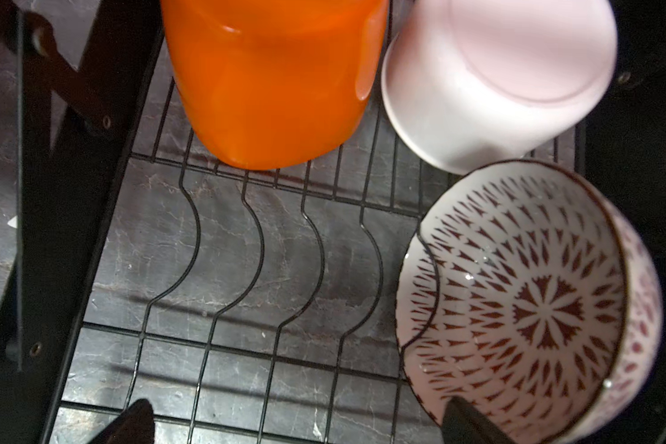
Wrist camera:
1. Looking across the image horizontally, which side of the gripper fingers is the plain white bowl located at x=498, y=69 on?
right
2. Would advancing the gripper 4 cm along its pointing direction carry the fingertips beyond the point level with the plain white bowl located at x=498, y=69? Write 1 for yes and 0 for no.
0
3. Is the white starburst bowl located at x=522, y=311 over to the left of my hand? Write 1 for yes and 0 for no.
0
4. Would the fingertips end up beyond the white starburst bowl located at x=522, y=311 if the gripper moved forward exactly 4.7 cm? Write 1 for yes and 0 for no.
0
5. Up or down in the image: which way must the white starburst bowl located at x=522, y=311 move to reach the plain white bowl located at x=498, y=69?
up
